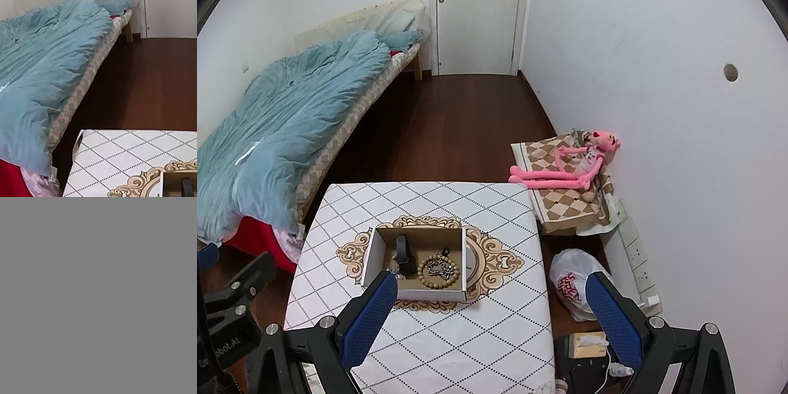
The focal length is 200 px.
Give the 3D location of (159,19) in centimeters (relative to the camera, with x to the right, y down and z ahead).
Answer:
(67.9, -101.5, 226.5)

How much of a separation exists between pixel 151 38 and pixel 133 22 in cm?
32.0

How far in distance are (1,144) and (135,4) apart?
81.16 inches

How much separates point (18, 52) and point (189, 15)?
193.7cm

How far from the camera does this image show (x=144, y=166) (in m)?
0.469

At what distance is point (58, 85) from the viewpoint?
2.374 feet

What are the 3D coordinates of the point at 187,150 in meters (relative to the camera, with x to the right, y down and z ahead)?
(0.238, 0.133, 0.477)

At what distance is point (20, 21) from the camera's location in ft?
6.332

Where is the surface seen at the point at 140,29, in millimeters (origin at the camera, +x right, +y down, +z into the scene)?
(482, -907, 2405)

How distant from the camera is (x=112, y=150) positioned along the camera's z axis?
538 mm

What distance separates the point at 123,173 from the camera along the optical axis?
0.467 m

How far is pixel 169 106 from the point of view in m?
1.304

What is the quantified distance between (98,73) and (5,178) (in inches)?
55.34

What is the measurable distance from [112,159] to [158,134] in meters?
0.152

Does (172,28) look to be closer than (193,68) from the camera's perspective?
No

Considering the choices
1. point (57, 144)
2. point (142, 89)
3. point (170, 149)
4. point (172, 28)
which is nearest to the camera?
point (170, 149)

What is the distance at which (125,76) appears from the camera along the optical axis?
5.716 ft

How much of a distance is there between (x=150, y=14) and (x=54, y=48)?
171.5cm

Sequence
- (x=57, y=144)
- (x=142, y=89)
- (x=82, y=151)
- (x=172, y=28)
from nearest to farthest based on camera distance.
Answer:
(x=82, y=151), (x=57, y=144), (x=142, y=89), (x=172, y=28)

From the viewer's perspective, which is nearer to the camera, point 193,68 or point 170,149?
point 170,149

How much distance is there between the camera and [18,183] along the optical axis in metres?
0.607

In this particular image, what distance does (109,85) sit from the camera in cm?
167.3

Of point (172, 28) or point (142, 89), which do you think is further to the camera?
point (172, 28)
